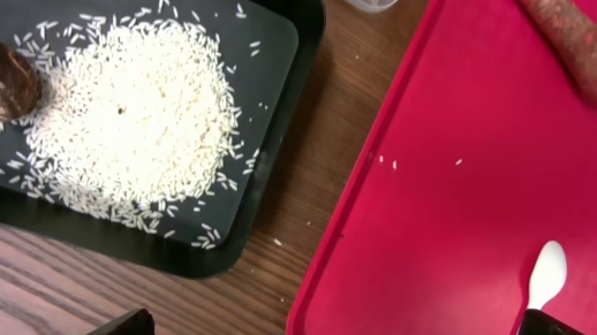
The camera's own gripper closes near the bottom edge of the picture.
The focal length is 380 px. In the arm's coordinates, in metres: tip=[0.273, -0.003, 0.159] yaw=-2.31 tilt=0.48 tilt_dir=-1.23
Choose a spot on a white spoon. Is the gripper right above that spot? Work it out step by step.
White spoon: pixel (548, 280)
Spot straight below the gripper: (279, 234)
Gap right in the image: about 0.224 m
Gap up in the image: about -0.042 m
Image right, in the arm's axes = (cos(yaw), sin(yaw)) = (cos(-2.31), sin(-2.31)) = (-0.674, -0.739)
Image up, in the arm's axes = (-sin(yaw), cos(yaw)) = (0.739, -0.674)
Move = gap right * image right + gap up * image up = 0.224 * (-0.674, -0.739) + (-0.042) * (0.739, -0.674) = (-0.182, -0.137) m
New position = tip + move = (0.273, -0.003) + (-0.182, -0.137) = (0.091, -0.140) m
Distance to move = sqrt((-0.182)^2 + (-0.137)^2) = 0.228 m
Lined up (within 0.02 m)? 0.228 >= 0.02, so no
